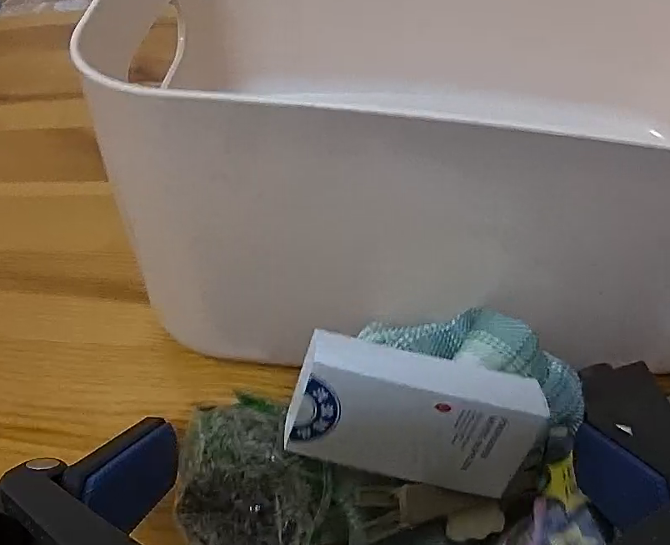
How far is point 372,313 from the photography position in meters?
0.179

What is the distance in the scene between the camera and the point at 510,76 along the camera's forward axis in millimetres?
329

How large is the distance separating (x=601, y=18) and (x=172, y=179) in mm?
266

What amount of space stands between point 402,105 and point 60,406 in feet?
0.768

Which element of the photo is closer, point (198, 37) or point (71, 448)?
point (71, 448)

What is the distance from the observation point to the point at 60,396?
0.209 metres

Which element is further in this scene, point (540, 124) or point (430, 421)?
point (540, 124)

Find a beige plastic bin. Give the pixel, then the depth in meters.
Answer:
[504,194], 0.139 meters

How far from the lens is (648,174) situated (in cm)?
13.0

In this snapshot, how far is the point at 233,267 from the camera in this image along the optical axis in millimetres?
170

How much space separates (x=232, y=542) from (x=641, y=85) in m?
0.322

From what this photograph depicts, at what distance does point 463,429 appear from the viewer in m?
0.141

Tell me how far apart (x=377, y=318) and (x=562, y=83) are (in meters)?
0.224

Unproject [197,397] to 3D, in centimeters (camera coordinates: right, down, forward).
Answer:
(-4.9, 4.4, 21.3)

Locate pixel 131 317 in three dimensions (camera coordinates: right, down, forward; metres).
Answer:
(-0.080, 0.018, 0.236)

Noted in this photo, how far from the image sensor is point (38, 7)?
1.466ft

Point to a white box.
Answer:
(421, 423)

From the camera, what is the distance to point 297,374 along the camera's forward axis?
220mm

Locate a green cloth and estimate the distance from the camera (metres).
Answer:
(462, 344), 0.161 metres

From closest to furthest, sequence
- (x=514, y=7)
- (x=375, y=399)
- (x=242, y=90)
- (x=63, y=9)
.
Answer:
(x=375, y=399) < (x=514, y=7) < (x=242, y=90) < (x=63, y=9)
